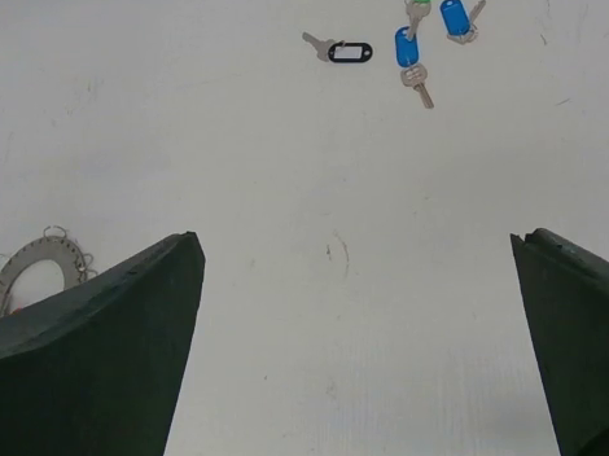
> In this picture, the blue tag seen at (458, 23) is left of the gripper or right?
Confirmed: right.
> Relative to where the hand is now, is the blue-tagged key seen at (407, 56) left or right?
My answer: right.
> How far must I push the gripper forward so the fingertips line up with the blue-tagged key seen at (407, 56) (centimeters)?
I'd say 36.4 cm.
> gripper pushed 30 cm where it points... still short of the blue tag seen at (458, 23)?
Yep
